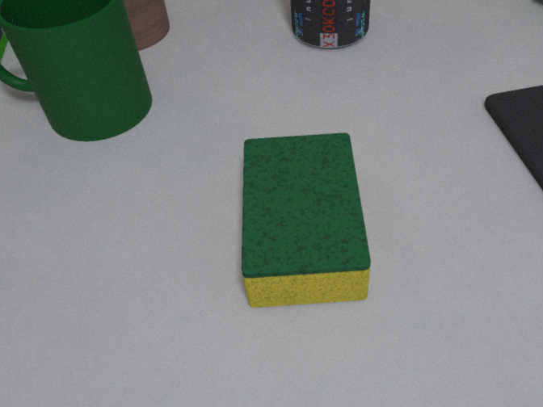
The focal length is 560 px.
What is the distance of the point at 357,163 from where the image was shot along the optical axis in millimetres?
414

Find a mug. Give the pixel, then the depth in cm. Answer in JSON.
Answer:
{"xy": [73, 63], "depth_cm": 40.0}

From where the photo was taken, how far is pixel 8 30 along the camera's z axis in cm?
39.0

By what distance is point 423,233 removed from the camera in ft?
1.200

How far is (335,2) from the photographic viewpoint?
1.562 ft

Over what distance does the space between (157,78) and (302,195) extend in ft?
0.744

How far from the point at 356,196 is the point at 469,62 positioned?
22.7 cm

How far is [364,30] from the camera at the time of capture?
0.514 m

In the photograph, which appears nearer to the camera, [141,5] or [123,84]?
[123,84]

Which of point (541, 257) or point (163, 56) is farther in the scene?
point (163, 56)

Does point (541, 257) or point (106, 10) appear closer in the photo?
point (541, 257)

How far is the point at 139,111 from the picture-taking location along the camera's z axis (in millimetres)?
460

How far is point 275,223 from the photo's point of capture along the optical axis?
33.2 cm

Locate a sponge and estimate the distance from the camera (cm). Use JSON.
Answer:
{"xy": [302, 222], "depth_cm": 33.0}

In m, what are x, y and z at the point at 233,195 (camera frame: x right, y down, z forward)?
(-0.027, -0.006, 0.402)

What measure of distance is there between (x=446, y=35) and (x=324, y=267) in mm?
317

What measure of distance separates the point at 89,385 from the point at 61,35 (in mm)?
229

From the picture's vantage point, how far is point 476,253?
35.2 centimetres

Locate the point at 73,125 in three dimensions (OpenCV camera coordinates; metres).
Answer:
(-0.154, -0.061, 0.442)
